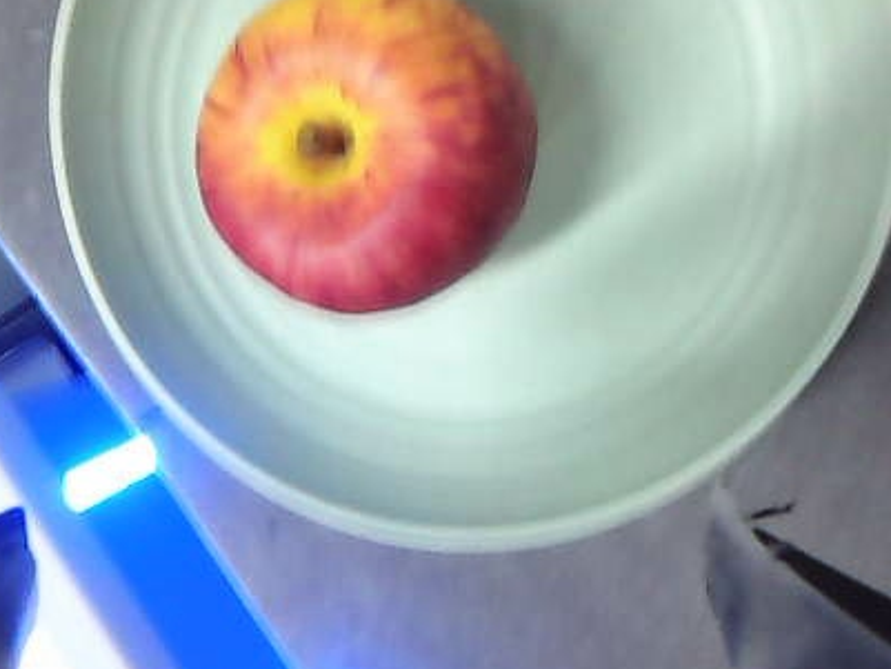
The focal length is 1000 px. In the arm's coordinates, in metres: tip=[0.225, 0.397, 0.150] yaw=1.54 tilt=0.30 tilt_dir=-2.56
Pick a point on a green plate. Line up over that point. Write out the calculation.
Green plate: at (696, 350)
Going straight down, the gripper lands at: (463, 379)
Error right in the image ≈ 0.059 m
Error up in the image ≈ 0.011 m
Image right, in the arm's axes = (cos(yaw), sin(yaw)) = (cos(1.54), sin(1.54)) = (0.031, 1.000)
Image up, in the arm's axes = (-sin(yaw), cos(yaw)) = (-1.000, 0.031)
Move = error right × image right + error up × image up = 0.059 × (0.031, 1.000) + 0.011 × (-1.000, 0.031) = (-0.009, 0.059) m
Target = tip + move = (0.225, 0.397) + (-0.009, 0.059) = (0.216, 0.456) m
Distance to move = √((-0.009)² + 0.059²) = 0.060 m
Lined up before moving (within 0.02 m)? 0.060 ≥ 0.02, so no
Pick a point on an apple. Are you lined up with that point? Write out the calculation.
Apple: at (367, 141)
Going straight down, the gripper lands at: (463, 379)
Error right in the image ≈ -0.014 m
Error up in the image ≈ 0.058 m
Image right, in the arm's axes = (cos(yaw), sin(yaw)) = (cos(1.54), sin(1.54)) = (0.031, 1.000)
Image up, in the arm's axes = (-sin(yaw), cos(yaw)) = (-1.000, 0.031)
Move = error right × image right + error up × image up = -0.014 × (0.031, 1.000) + 0.058 × (-1.000, 0.031) = (-0.058, -0.012) m
Target = tip + move = (0.225, 0.397) + (-0.058, -0.012) = (0.167, 0.385) m
Distance to move = √((-0.058)² + (-0.012)²) = 0.059 m
Lined up (within 0.02 m)? 0.059 ≥ 0.02, so no
